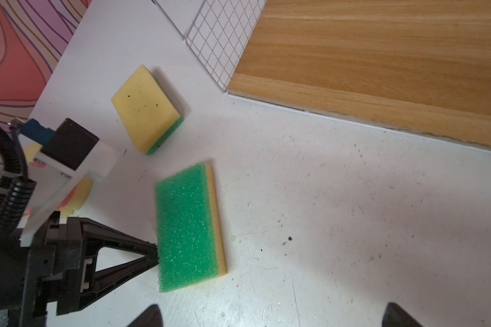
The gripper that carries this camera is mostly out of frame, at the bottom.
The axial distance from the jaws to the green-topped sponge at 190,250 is 128 mm.
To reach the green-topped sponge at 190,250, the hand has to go left.
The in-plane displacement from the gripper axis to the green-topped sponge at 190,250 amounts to 87 mm left and 81 mm down.
